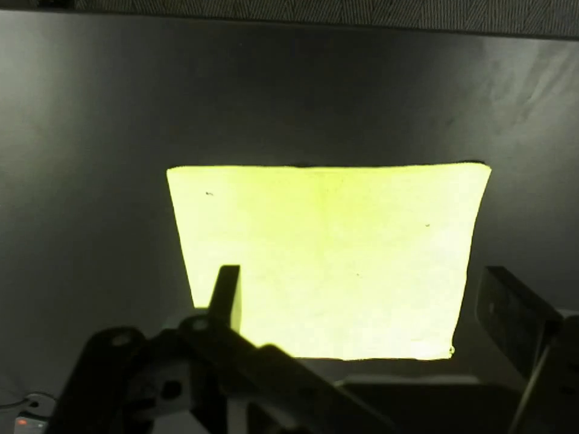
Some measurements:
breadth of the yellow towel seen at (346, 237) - 35.8cm.
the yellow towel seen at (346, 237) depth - 54.3cm.
